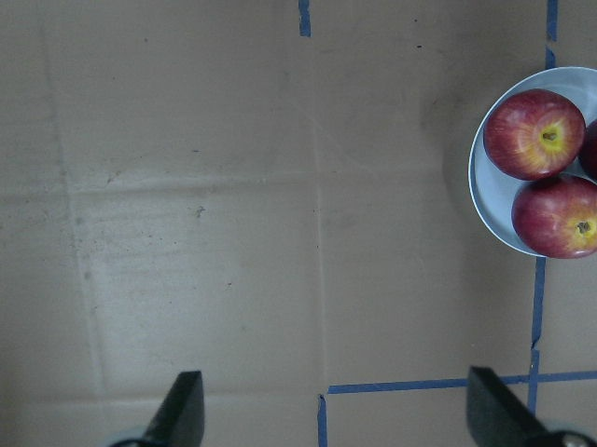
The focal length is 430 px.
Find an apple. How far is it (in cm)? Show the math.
Location: (534, 132)
Endpoints: (502, 103), (566, 166)
Size in the image = √((566 − 502)² + (166 − 103)²) = 90 px
True size ≈ 7.5 cm
Distance from the camera = focal length × true size ÷ size in the image = 430 × 7.5 ÷ 90 = 35.8 cm
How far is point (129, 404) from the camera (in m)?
0.481
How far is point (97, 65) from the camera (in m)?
0.415
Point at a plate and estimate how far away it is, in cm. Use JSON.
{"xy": [494, 190], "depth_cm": 43.2}
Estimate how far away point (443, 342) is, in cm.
47.1
